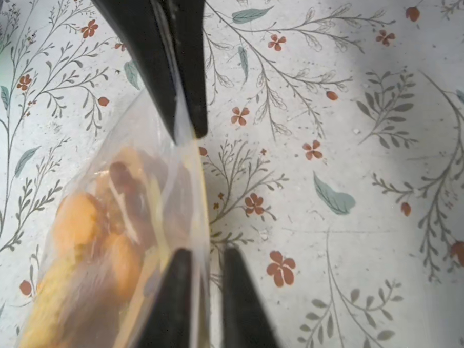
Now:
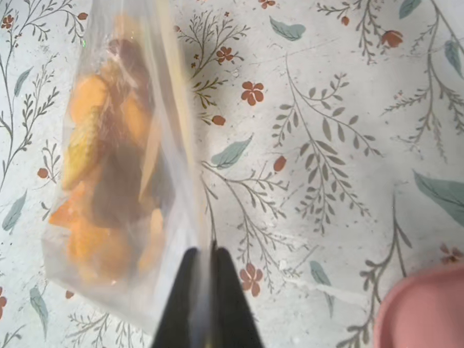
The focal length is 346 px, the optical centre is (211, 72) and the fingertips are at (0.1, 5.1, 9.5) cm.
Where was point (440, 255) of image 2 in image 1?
out of view
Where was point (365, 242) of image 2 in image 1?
out of view
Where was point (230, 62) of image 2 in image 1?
[259, 217]
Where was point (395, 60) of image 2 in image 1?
out of view
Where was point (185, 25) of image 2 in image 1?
[213, 150]
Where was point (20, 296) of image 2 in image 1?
out of view
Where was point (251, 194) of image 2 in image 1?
out of view
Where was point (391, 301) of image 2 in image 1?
out of view
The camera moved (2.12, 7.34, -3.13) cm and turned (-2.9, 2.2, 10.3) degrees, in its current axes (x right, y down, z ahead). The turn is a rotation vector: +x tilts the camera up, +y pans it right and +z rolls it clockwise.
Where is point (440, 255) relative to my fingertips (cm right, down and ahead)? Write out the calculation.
Same point in image 1: out of view, so can't triangulate
Depth ~ 16.9 cm
Right of the camera ~ 11.3 cm
Down from the camera ~ 8.4 cm
From the fingertips = (right, down, depth) - fingertips = (11.3, 8.4, 16.9) - (0.1, 5.1, 9.5) = (11.2, 3.3, 7.4) cm
Between the fingers? no
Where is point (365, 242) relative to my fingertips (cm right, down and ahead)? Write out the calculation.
Same point in image 1: out of view, so can't triangulate
Depth ~ 18.2 cm
Right of the camera ~ 8.1 cm
Down from the camera ~ 8.4 cm
From the fingertips = (right, down, depth) - fingertips = (8.1, 8.4, 18.2) - (0.1, 5.1, 9.5) = (8.0, 3.3, 8.7) cm
Between the fingers? no
